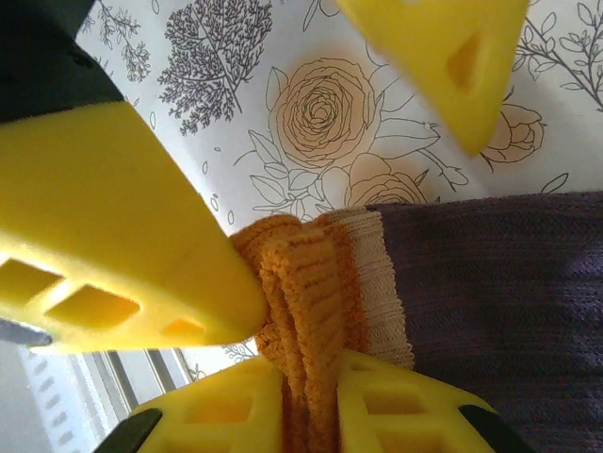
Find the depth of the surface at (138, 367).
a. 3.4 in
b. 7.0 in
b
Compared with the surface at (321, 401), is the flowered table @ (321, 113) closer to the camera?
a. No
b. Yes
a
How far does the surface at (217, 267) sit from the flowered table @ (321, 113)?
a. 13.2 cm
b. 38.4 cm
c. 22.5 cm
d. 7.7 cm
d
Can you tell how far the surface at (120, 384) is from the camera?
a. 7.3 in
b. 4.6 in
a
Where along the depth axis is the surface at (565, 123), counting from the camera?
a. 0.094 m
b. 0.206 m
a
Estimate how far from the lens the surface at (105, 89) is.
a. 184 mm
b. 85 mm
b
